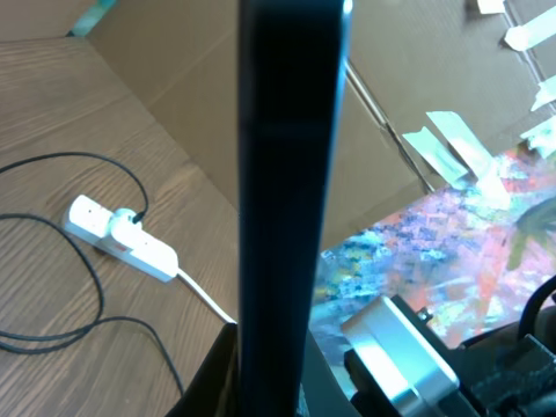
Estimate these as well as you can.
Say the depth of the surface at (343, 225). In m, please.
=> ~1.048 m.
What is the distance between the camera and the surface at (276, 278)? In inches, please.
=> ~2.1 in.
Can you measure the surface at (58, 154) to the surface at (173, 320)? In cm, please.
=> ~33.0 cm.
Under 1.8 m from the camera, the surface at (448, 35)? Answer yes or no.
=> Yes.
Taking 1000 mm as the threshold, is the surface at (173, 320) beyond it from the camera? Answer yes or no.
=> No.
